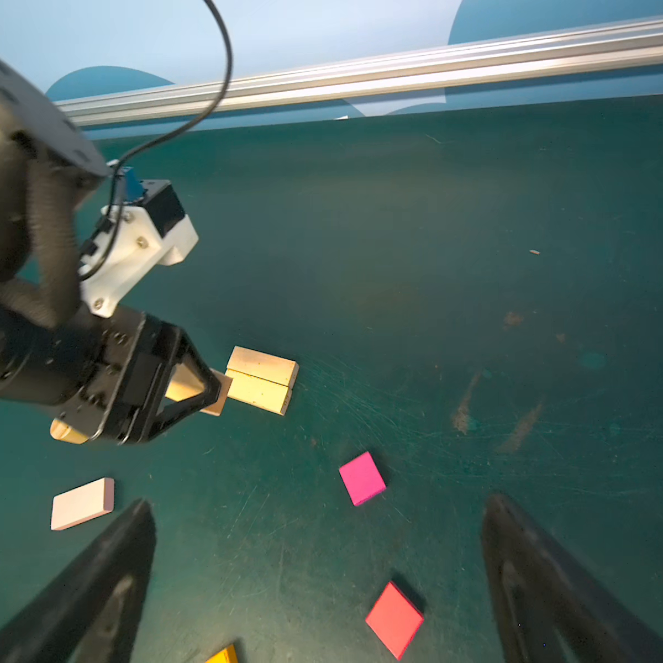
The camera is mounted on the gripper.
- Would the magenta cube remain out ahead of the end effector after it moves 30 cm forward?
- No
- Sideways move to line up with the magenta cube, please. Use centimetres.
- 4.8 cm to the right
